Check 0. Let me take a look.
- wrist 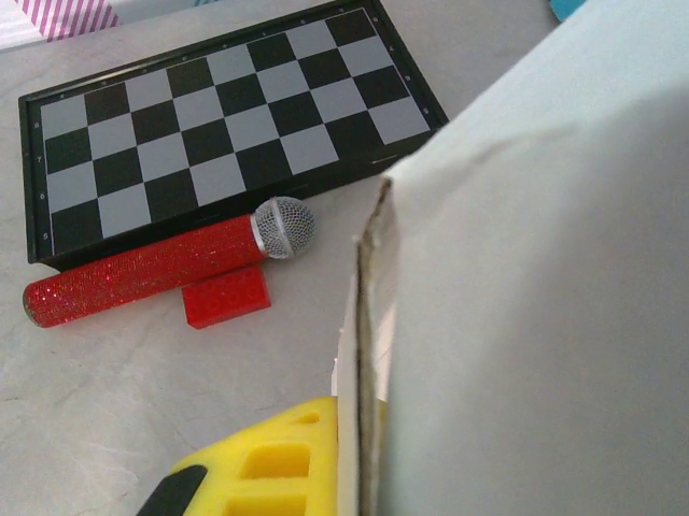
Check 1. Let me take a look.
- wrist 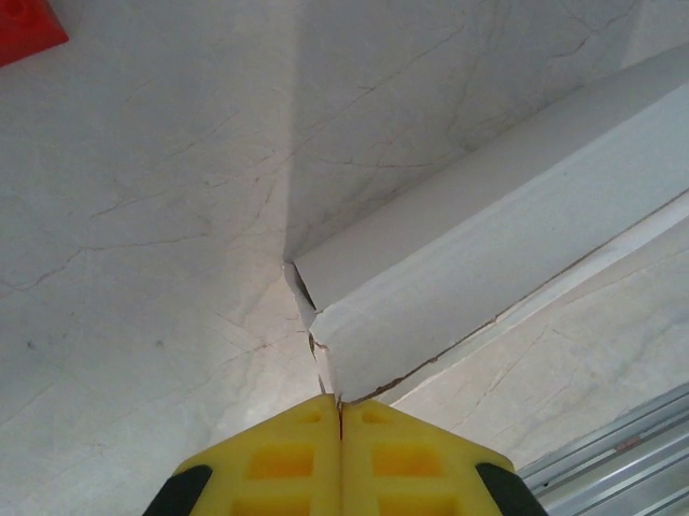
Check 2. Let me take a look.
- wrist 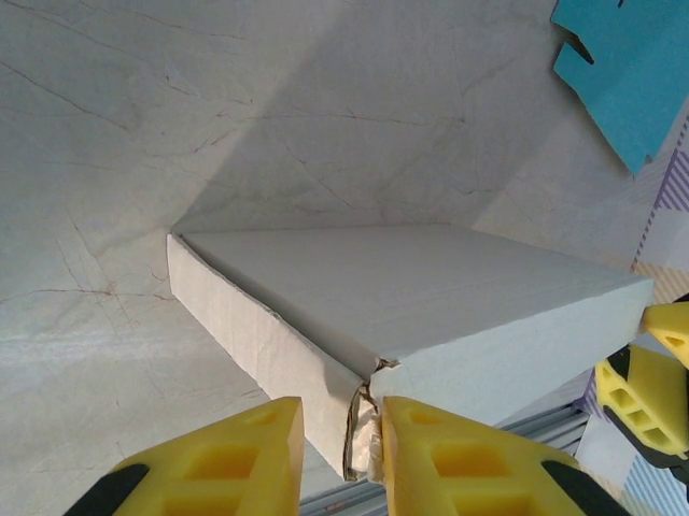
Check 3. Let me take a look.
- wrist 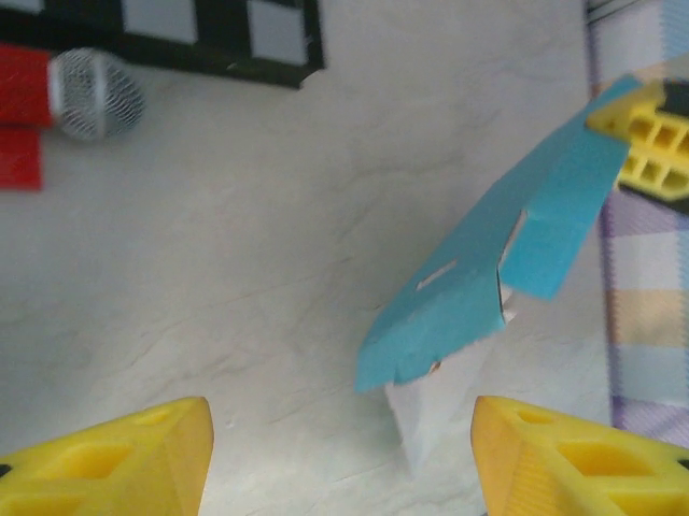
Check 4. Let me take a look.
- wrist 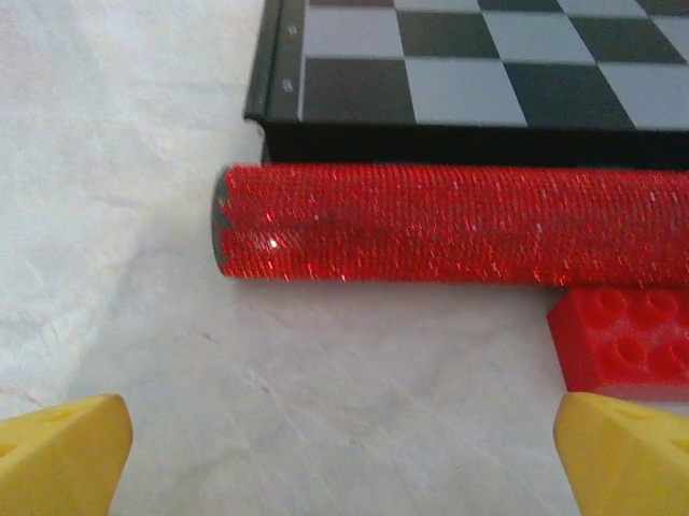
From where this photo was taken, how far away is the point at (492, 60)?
about 17.0 cm
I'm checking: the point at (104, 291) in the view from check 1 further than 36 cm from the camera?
no
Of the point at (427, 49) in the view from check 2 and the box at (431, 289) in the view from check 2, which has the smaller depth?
the box at (431, 289) in the view from check 2
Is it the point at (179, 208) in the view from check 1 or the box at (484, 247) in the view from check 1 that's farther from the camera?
the point at (179, 208) in the view from check 1
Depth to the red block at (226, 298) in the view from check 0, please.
about 32.7 cm
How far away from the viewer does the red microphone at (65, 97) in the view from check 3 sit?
about 21.9 cm
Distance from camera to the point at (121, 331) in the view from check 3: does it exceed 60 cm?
no
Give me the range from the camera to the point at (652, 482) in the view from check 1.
about 29.2 cm
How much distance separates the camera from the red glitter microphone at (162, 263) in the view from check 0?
about 32.4 cm
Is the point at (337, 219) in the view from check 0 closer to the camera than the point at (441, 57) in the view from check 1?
no
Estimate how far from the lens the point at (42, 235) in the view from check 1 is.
about 20.3 cm
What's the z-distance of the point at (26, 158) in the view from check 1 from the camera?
about 19.7 cm
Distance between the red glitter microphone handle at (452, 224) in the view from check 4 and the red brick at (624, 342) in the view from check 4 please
about 6.1 cm
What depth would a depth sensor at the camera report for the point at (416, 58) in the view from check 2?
about 24.3 cm
